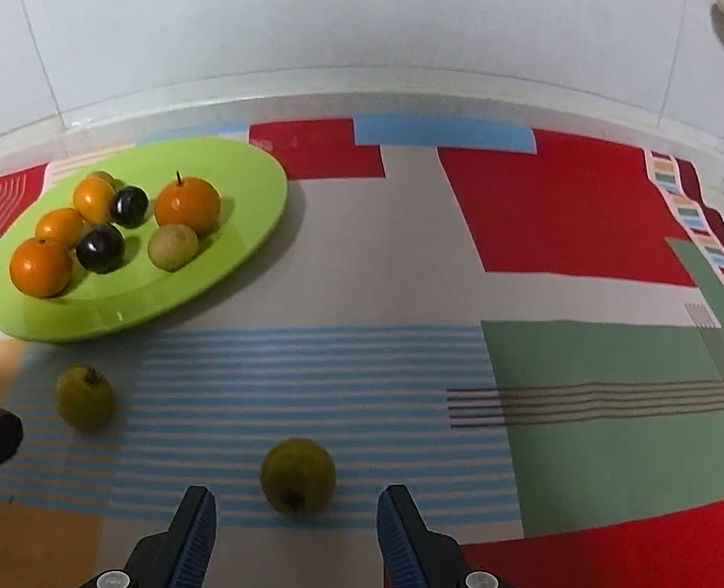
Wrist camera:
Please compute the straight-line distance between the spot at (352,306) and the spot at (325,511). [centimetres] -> 10.5
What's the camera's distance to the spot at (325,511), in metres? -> 0.150
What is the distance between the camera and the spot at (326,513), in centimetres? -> 14.9
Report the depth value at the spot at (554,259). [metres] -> 0.260
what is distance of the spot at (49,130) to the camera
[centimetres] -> 34.1
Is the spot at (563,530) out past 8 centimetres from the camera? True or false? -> True
